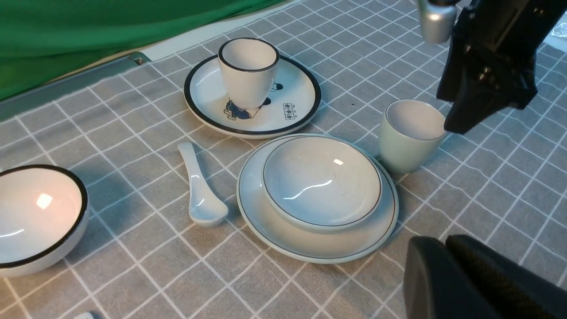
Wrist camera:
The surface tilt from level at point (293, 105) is 8°.
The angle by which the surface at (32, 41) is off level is 78°.
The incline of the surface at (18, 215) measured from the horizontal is 31°.
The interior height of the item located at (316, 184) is 3.4 cm.
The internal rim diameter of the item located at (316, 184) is 11.9 cm.
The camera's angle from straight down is 43°.
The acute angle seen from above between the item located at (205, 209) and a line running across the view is 61°.
